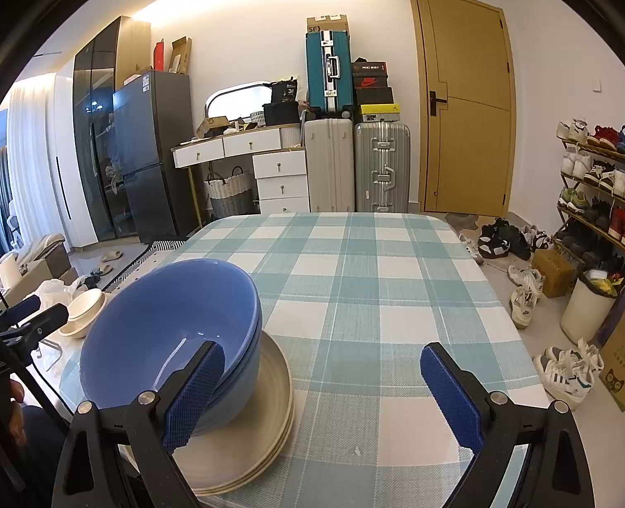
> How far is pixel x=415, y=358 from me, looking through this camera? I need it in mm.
Roughly 274 mm.
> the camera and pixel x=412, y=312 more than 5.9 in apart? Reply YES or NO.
YES
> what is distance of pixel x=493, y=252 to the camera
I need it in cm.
136.6 cm or so.
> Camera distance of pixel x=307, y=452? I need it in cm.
It's 18.4 cm away.
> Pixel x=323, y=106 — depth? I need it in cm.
Somewhere near 157.2 cm.
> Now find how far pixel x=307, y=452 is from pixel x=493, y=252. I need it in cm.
170.1 cm or so.
